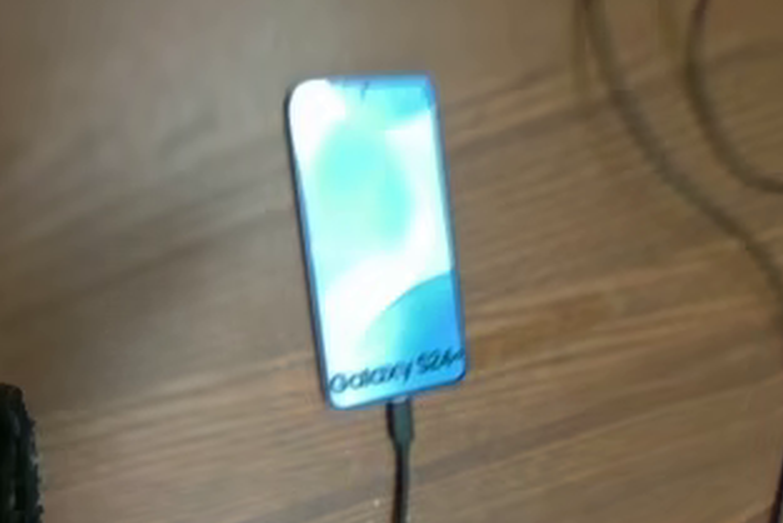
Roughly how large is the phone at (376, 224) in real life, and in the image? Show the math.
Physical size ≈ 15.9 cm
Opposite edges: (357, 78), (399, 396)
Apparent size = √((399 - 357)² + (396 - 78)²) = 321 px
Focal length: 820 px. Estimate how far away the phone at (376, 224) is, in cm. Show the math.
Distance = focal length · physical size / apparent size = 820 · 15.9 / 321 = 40.6 cm
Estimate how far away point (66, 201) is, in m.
0.359
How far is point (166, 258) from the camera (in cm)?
37.4
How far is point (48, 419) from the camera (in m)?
0.352
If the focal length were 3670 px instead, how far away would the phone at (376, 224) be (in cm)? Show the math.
Distance = focal length · physical size / apparent size = 3670 · 15.9 / 321 = 181.8 cm
